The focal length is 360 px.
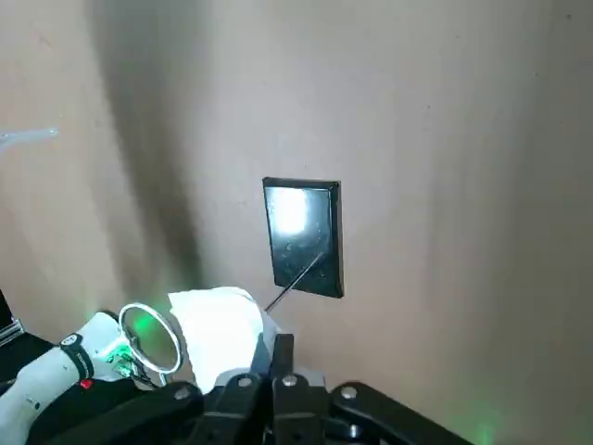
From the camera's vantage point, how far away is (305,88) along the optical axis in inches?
20.31

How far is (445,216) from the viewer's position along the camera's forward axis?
1.625 ft

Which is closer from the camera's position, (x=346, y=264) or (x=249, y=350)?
(x=249, y=350)

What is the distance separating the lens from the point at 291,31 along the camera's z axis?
1.618ft

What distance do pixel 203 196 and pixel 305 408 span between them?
632 mm

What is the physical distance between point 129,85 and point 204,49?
196 mm

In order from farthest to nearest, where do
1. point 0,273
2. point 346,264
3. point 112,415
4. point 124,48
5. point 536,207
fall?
point 0,273, point 124,48, point 346,264, point 536,207, point 112,415

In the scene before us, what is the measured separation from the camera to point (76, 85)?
730mm

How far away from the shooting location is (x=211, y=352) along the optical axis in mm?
167

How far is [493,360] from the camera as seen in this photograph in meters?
0.545

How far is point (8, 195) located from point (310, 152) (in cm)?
98.8

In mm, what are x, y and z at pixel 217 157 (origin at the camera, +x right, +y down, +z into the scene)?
(-143, -119, 637)

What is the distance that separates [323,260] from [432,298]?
18.0 cm

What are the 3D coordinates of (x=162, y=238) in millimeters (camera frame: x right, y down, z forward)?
(-299, 32, 792)

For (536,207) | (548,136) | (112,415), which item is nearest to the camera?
(112,415)

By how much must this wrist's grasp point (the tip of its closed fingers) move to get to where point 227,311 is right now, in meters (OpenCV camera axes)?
(-0.026, -0.012, 0.022)

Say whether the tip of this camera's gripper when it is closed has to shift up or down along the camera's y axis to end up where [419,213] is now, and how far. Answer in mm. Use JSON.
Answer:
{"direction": "up", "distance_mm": 69}

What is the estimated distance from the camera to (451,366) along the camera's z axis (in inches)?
22.97

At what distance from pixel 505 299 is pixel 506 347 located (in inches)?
3.23

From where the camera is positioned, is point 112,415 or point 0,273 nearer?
point 112,415

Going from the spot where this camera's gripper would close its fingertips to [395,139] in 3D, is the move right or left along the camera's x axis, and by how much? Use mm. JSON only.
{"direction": "right", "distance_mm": 141}

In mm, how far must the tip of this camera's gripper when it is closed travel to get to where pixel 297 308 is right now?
542

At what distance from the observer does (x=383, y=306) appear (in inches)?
23.59

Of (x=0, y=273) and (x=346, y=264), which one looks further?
(x=0, y=273)

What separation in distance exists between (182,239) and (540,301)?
0.642 metres

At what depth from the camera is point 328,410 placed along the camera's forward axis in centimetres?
10.2

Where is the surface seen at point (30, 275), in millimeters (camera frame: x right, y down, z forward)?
(-887, 171, 1179)
